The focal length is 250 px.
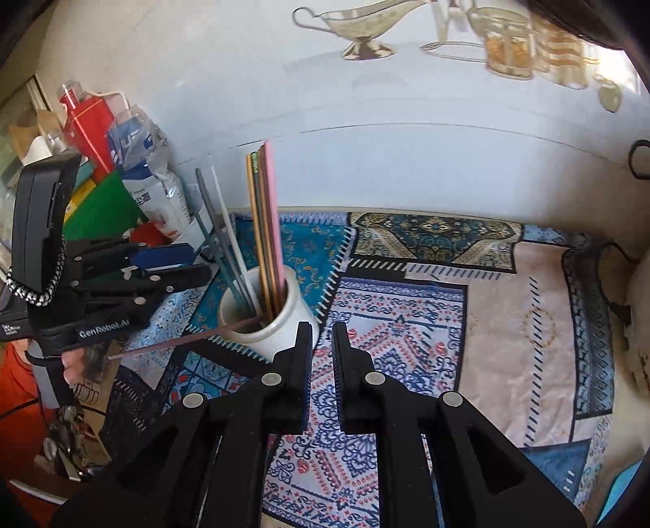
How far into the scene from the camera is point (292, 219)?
1.341ft

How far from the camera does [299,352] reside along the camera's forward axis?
0.310ft

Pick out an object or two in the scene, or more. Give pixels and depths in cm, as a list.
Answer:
- cream cup (280, 321): 22.6 cm
- patterned cloth (406, 324): 27.9 cm

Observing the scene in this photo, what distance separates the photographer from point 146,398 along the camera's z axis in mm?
310

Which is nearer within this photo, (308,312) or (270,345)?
(270,345)

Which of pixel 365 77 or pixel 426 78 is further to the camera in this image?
pixel 365 77

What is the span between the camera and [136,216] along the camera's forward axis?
0.444 metres

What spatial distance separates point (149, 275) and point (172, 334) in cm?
29.1

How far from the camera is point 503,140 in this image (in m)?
0.192

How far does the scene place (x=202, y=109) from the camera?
30.0 cm

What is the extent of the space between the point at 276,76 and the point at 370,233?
0.871 ft

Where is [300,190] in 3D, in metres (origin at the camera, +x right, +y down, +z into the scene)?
(-0.028, -0.122, 0.382)

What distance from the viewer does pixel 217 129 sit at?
0.327 meters

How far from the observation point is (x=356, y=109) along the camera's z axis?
24.3cm

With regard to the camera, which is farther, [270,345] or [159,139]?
[159,139]

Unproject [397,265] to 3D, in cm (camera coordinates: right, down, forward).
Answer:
(11.0, -0.4, 33.5)

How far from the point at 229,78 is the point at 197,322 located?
1.241ft

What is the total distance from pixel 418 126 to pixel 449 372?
27.4 cm
